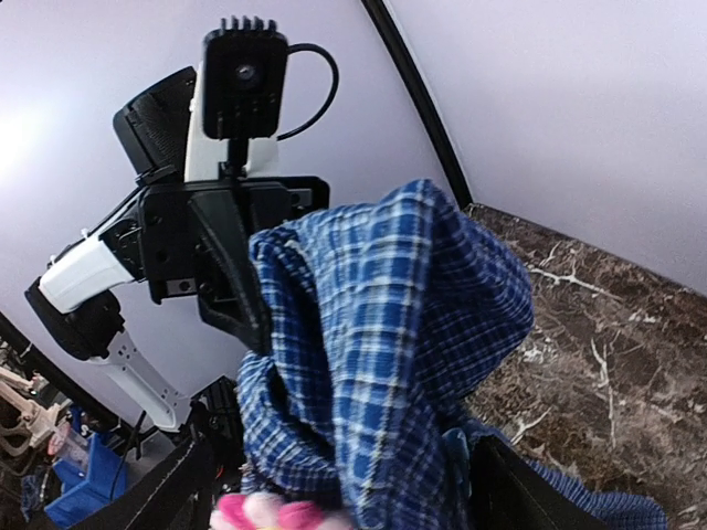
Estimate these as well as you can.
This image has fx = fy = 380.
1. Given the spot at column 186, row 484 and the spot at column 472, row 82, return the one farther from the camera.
The spot at column 472, row 82
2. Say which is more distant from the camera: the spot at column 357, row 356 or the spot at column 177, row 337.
The spot at column 177, row 337
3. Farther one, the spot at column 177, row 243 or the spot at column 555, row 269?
The spot at column 555, row 269
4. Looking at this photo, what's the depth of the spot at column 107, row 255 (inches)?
12 inches
